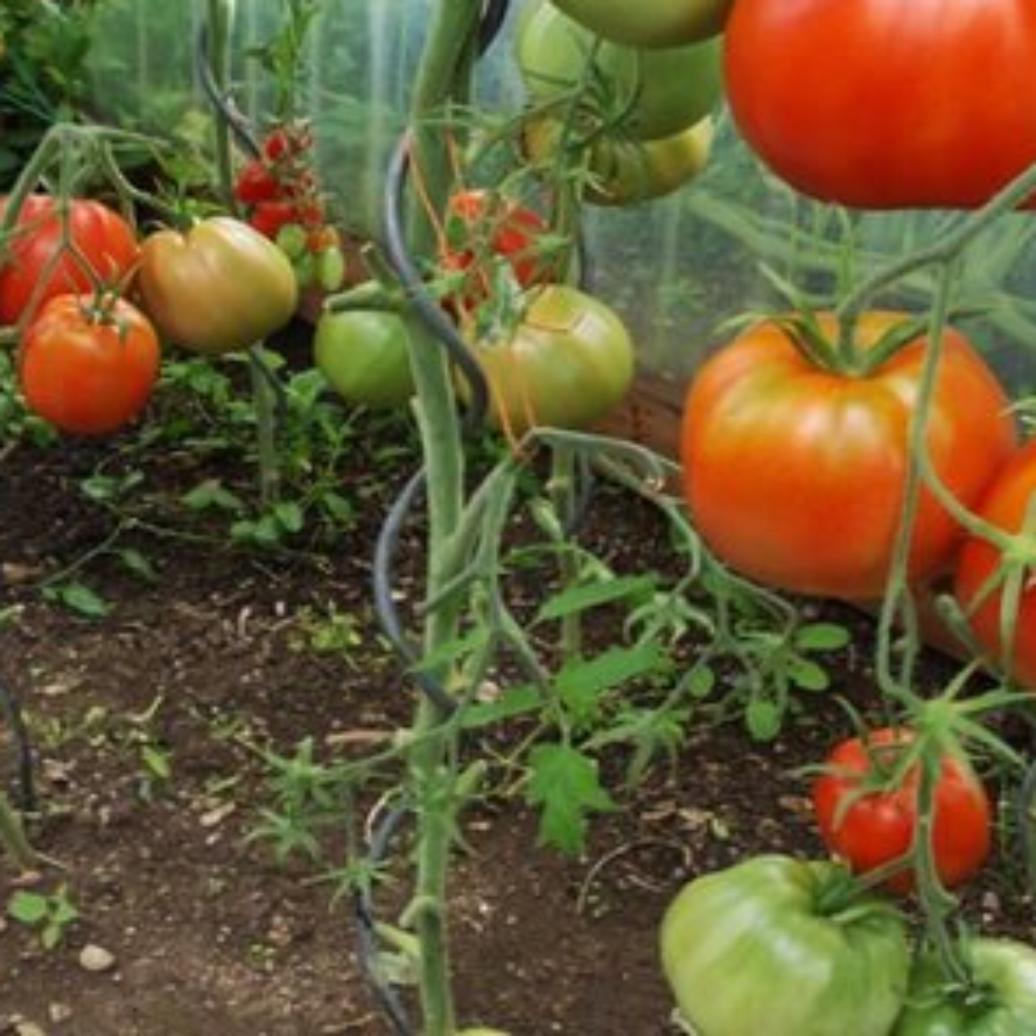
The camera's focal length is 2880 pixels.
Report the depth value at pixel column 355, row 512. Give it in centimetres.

188.4cm

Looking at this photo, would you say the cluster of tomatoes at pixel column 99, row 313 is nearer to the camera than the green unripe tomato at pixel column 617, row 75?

no

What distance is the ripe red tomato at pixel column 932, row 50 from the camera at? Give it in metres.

0.849m

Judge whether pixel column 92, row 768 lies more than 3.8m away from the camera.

no

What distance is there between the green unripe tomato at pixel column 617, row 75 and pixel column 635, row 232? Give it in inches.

32.5in

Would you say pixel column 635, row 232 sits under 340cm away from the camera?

yes

